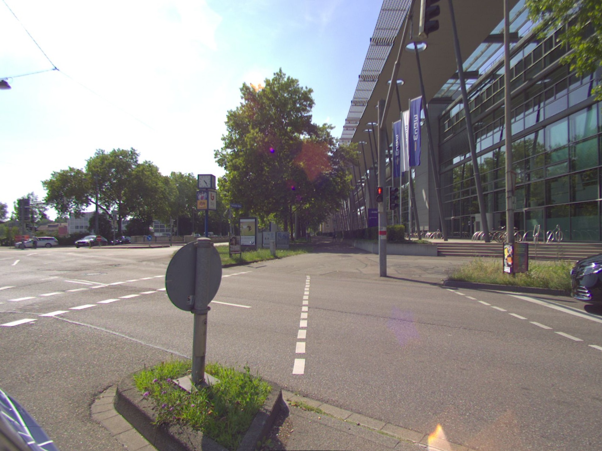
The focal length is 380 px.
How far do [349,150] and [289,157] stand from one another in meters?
7.45

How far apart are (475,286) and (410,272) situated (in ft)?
11.4

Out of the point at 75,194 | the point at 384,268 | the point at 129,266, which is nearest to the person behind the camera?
the point at 384,268

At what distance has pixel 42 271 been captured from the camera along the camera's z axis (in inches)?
594

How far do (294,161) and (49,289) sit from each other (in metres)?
31.5

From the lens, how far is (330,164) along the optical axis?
40.4m

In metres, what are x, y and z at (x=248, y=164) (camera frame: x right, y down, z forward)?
(-4.78, -5.48, 34.88)

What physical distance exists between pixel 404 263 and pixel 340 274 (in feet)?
15.2

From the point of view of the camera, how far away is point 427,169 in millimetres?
49884

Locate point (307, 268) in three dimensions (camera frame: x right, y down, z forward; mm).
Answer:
(326, 1842, 16642)

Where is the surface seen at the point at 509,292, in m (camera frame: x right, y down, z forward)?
(5.50, 1.72, 9.75)

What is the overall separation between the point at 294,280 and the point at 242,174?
24546mm

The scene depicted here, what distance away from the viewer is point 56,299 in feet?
28.1

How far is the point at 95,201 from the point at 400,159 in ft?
219

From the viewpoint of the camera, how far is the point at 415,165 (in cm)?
2580

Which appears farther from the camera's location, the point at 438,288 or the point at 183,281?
the point at 183,281

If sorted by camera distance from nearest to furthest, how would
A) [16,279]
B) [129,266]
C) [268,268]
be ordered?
[16,279] < [268,268] < [129,266]

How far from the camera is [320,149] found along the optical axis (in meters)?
38.3

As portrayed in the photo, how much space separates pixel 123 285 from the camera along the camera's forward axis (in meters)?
11.0

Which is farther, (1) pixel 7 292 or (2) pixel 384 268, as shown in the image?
(2) pixel 384 268

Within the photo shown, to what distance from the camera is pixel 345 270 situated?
601 inches

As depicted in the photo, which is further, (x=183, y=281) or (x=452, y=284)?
(x=183, y=281)

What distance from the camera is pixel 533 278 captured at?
10.2 metres
